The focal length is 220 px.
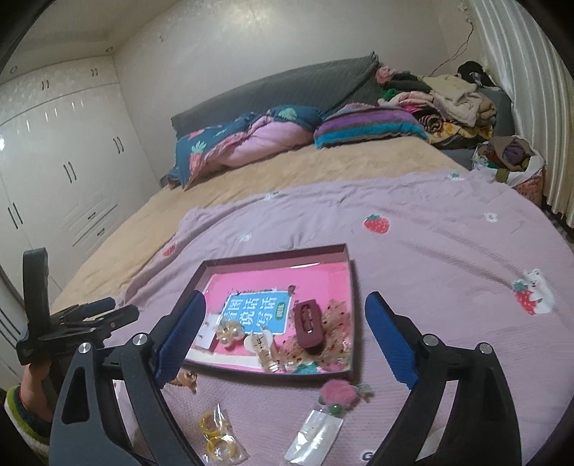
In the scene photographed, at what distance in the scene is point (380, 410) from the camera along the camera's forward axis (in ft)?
0.548

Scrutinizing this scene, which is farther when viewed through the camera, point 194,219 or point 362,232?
point 194,219

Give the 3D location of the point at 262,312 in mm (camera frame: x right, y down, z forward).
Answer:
(-37, 125, 341)

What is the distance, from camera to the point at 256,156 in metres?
1.267

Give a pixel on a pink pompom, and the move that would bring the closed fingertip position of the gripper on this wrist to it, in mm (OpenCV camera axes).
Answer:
[339, 393], offset (56, 130, 55)

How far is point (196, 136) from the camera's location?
1.293 meters

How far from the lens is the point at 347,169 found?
0.768 metres

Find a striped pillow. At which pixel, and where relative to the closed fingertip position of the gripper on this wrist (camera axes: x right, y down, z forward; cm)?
[370, 129], offset (44.0, -58.7, 86.1)

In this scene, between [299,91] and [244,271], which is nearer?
[244,271]

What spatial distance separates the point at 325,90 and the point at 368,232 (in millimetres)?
1759

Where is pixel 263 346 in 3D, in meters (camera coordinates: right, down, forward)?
(-0.027, 0.141, 0.254)

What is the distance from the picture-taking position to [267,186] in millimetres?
845

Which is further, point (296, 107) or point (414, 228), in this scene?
point (296, 107)

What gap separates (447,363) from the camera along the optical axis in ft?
0.174

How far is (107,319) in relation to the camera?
148 mm

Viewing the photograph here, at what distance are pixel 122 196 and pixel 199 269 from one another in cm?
242.0

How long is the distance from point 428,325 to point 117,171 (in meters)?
2.923

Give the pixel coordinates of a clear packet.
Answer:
[316, 436]

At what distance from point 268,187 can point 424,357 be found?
0.820 m

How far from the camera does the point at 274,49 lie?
1.580m
